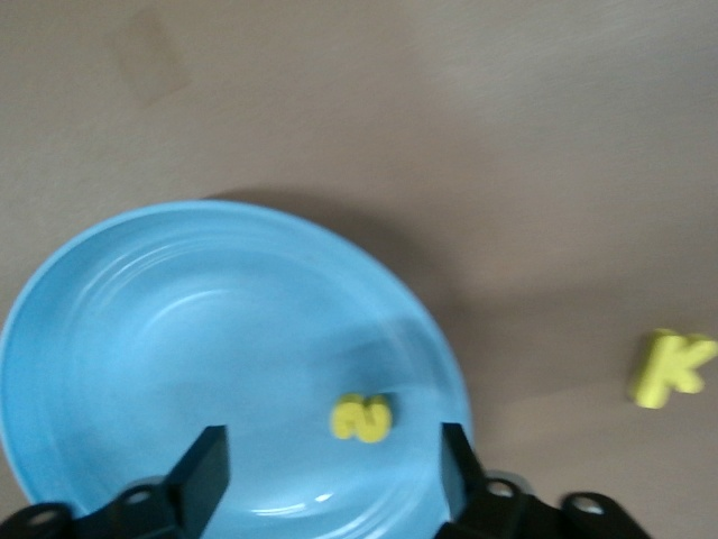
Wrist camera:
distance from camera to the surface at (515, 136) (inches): 6.4
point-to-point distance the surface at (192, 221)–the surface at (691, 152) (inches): 7.4
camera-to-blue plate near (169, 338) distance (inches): 7.4
